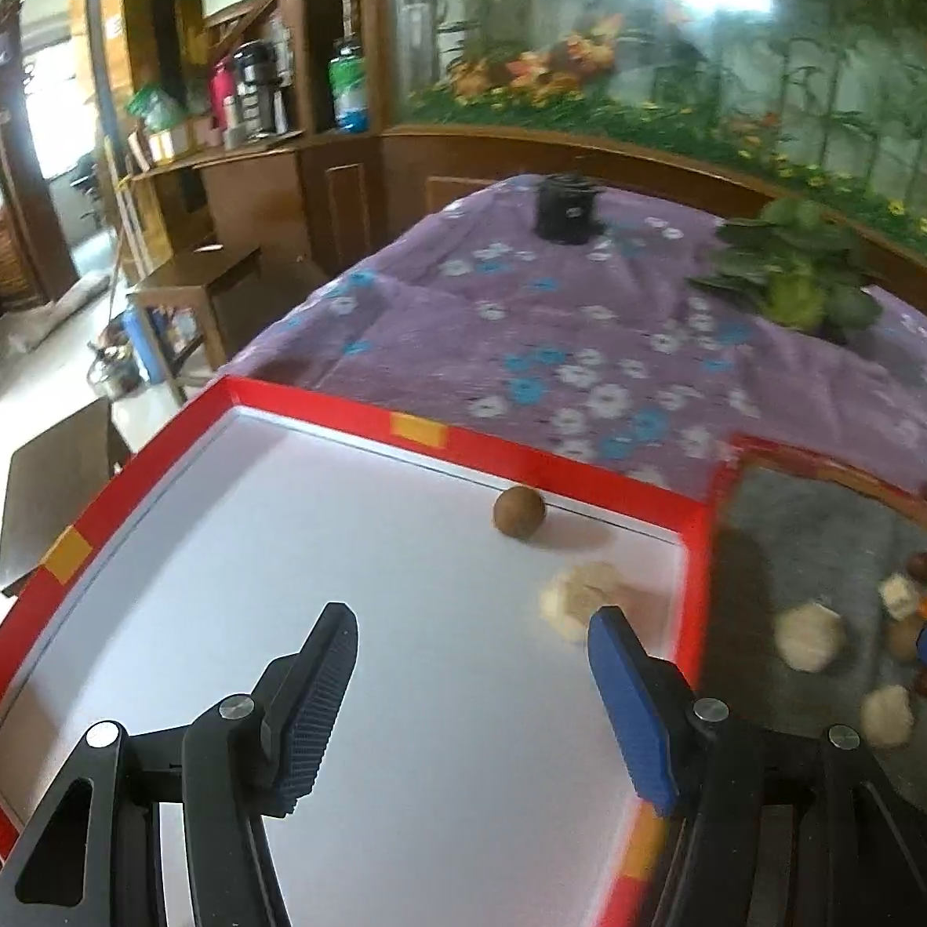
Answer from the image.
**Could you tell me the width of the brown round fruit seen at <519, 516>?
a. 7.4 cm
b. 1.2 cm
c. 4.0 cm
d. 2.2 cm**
d. 2.2 cm

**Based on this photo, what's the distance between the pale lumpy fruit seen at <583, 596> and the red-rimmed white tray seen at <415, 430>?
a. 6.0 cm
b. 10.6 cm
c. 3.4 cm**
b. 10.6 cm

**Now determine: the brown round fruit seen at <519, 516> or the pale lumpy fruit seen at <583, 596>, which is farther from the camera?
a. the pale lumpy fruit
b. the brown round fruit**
b. the brown round fruit

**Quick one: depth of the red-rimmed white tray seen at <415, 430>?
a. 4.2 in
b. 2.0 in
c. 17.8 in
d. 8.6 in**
d. 8.6 in

